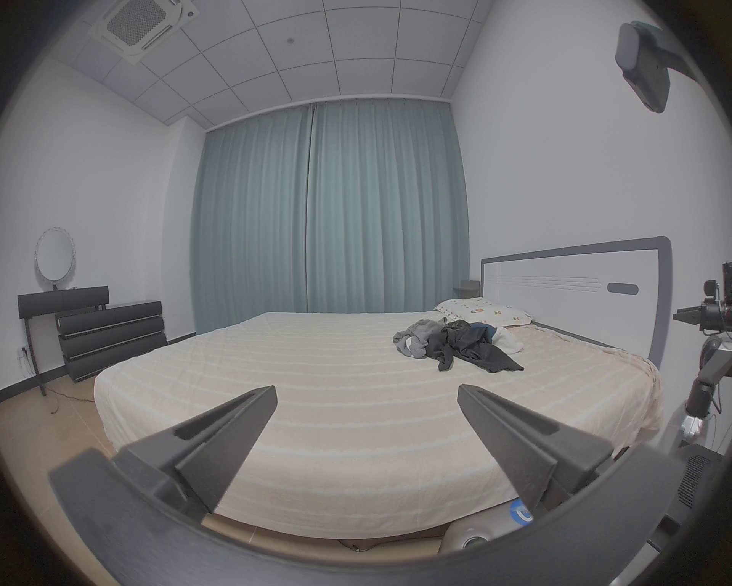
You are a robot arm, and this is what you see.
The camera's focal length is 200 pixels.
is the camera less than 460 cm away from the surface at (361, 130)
Yes.

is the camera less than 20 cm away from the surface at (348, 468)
No.

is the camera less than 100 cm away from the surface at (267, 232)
No.

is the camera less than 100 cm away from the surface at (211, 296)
No.

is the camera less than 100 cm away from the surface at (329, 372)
Yes.

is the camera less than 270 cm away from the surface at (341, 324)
Yes.

